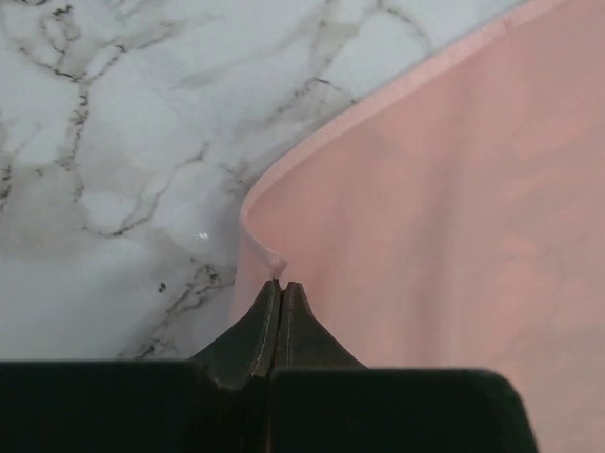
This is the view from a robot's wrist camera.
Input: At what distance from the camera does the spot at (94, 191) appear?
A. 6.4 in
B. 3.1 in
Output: A
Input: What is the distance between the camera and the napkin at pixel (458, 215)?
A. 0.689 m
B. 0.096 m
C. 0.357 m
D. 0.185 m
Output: D
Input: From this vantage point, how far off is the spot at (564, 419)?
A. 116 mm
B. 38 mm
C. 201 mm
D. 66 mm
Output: C
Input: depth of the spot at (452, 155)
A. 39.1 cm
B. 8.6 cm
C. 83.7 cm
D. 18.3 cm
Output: D
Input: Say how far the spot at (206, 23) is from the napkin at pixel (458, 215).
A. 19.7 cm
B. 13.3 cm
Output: B
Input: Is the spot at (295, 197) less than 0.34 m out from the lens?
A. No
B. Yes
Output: B
